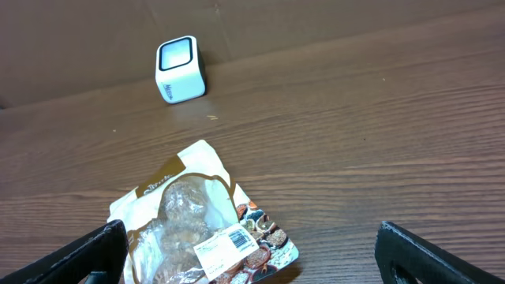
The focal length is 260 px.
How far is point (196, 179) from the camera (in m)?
0.307
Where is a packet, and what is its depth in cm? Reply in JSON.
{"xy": [206, 239], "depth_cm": 23.8}
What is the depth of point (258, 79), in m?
0.507
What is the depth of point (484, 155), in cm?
25.9
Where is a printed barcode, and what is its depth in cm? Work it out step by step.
Location: (239, 237)
Edges: (233, 231), (246, 248)
Span in the image = √((246 − 233)² + (248 − 231)²) = 21 px
True span ≈ 1.9 cm
Distance = focal length × true span ÷ span in the image = 260 × 1.9 ÷ 21 = 23.5 cm
